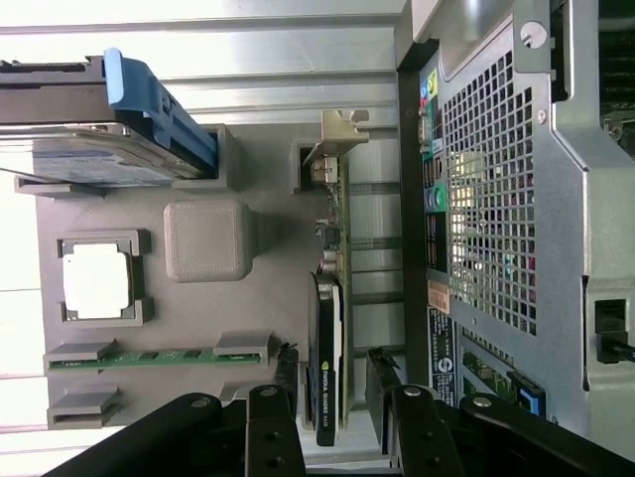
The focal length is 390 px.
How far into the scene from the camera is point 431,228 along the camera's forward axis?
0.841 feet

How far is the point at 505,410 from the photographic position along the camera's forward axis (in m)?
0.096

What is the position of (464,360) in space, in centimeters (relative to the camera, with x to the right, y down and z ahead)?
(10.2, 8.0, 26.7)

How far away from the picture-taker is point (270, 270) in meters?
0.277

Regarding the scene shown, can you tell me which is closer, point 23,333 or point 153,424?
point 153,424

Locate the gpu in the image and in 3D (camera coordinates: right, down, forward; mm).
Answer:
(327, 328), at (6, 44, 203)

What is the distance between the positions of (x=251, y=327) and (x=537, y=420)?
0.212m

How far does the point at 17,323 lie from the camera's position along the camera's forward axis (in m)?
0.278

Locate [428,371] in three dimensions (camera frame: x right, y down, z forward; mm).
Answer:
(78, 90, 273)

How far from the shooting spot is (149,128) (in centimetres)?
14.0

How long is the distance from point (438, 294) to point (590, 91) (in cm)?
14.7

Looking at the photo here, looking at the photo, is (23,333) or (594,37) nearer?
(594,37)

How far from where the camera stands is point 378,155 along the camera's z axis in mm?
281

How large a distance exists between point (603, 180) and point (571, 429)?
0.262ft

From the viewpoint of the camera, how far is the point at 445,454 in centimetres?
7.6

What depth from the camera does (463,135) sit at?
7.94 inches

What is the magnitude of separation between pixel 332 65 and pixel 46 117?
203mm

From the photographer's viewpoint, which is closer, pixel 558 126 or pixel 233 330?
pixel 558 126
